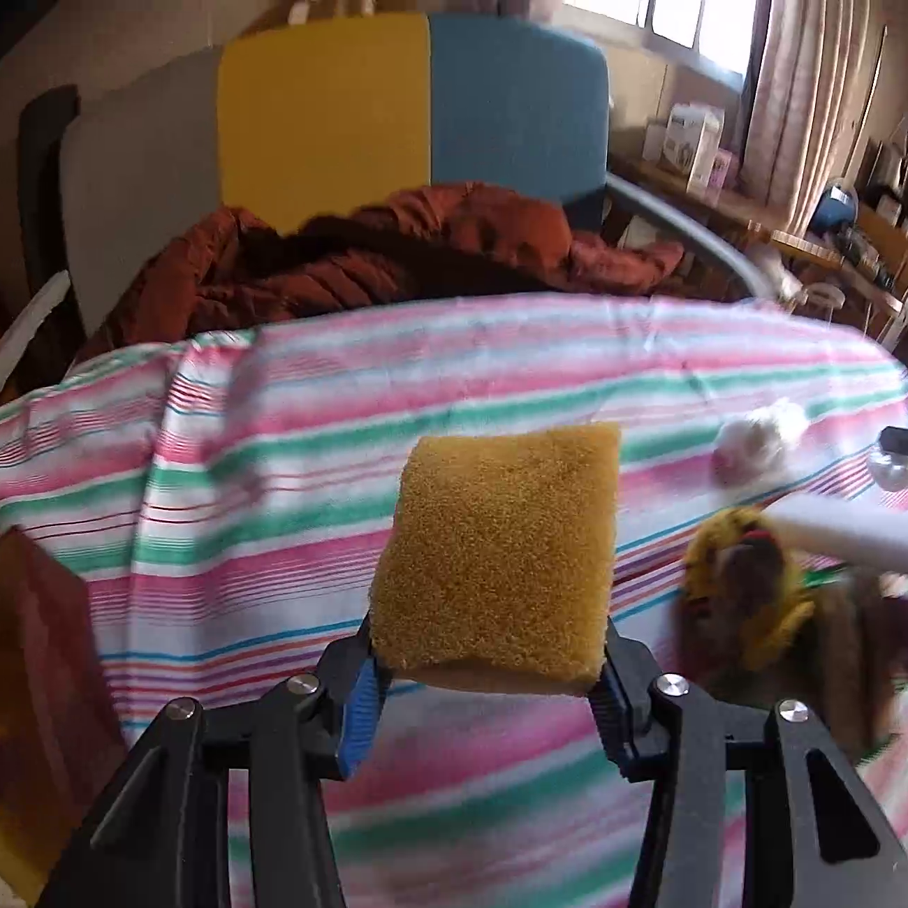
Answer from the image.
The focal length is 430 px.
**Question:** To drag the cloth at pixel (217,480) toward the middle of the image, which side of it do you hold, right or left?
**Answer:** right

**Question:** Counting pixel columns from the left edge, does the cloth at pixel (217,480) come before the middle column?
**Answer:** yes

